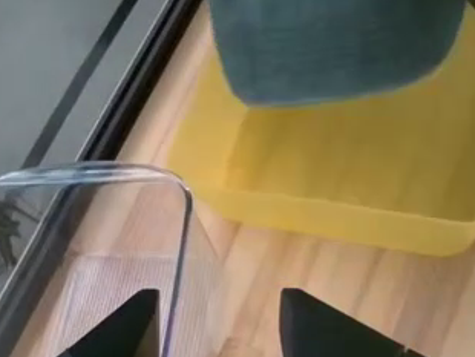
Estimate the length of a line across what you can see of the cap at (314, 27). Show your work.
Real span ≈ 13.4 cm
Opposite edges: (213, 27), (458, 27)
Span in the image = 458 − 213 = 245 px
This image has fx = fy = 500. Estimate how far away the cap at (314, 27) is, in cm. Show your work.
Distance from the camera = focal length × real span / span in the image = 500 × 13.4 / 245 = 27.3 cm
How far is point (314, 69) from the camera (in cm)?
27.9
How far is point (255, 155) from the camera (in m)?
0.373
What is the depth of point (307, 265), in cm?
32.4
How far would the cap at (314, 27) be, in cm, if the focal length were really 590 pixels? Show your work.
Distance from the camera = focal length × real span / span in the image = 590 × 13.4 / 245 = 32.3 cm
